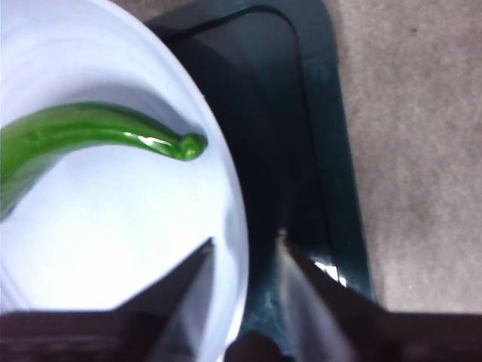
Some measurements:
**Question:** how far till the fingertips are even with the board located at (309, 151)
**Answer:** 2.3 centimeters

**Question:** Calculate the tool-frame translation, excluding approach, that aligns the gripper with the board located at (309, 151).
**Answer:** right by 2.3 centimeters, up by 3.5 centimeters

